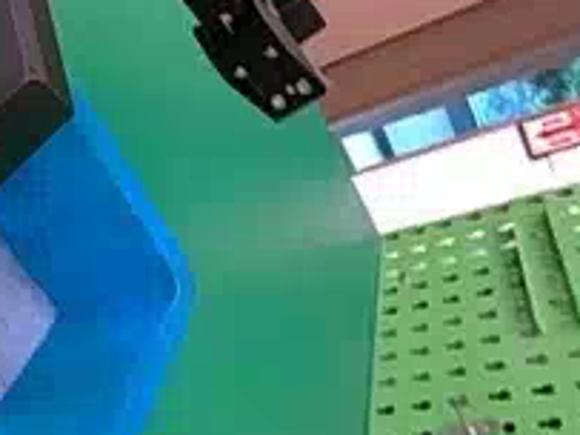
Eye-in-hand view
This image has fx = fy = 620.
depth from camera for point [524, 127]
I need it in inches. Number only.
57.8
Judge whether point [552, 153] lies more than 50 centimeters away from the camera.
yep
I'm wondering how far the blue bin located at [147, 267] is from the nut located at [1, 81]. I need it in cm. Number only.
25.6
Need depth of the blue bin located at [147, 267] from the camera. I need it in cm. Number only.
36.4
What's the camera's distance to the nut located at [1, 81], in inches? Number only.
4.6
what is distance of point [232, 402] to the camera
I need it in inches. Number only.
22.7
